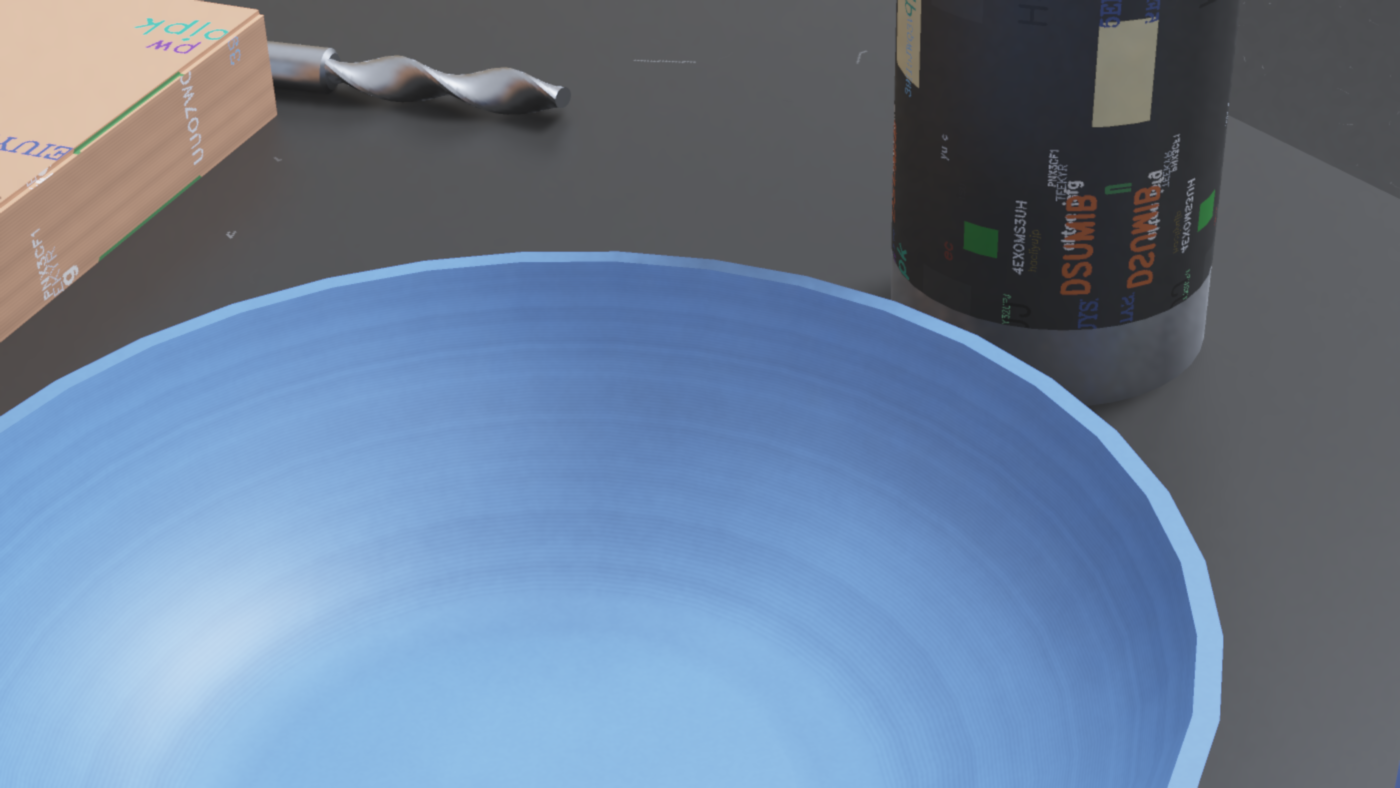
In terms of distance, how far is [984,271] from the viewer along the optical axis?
1.242 ft

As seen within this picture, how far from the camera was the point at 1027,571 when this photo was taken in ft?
1.035

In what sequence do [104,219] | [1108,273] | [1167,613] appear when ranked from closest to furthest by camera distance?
1. [1167,613]
2. [1108,273]
3. [104,219]

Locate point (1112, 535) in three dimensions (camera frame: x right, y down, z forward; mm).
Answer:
(54, 18, 305)

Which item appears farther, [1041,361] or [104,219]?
[104,219]

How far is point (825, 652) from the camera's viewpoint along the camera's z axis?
12.90 inches

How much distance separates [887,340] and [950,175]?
46mm

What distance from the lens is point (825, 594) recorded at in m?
0.333

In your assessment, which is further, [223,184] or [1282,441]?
[223,184]

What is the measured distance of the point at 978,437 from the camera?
329 millimetres

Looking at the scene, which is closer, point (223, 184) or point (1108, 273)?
point (1108, 273)

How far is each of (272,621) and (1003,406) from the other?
108 millimetres

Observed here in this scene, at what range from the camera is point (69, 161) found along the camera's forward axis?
0.424 m

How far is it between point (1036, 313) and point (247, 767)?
0.146 metres

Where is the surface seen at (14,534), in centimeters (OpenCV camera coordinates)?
(-9.3, 1.9, 31.8)

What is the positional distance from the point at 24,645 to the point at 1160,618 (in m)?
0.148

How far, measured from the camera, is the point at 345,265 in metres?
0.434

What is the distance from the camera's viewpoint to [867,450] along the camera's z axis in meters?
0.340

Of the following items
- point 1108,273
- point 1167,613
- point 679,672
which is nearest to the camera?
point 1167,613

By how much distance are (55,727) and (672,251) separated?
0.547ft

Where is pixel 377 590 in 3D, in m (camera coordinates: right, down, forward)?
(-0.047, 0.029, 0.341)

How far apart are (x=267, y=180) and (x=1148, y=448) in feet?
0.612

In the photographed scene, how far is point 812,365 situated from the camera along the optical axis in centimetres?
34.6
